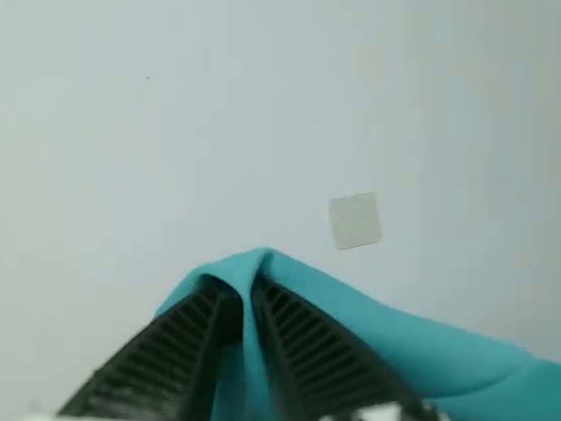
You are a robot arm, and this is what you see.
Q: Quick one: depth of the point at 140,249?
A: 41.2 centimeters
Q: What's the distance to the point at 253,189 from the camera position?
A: 43.7 centimeters
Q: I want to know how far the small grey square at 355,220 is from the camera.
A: 46.7 centimeters
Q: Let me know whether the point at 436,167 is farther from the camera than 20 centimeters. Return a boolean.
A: true
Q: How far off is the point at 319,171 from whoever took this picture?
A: 45.5 centimeters
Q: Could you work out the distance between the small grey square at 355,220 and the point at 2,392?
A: 35.7 centimeters
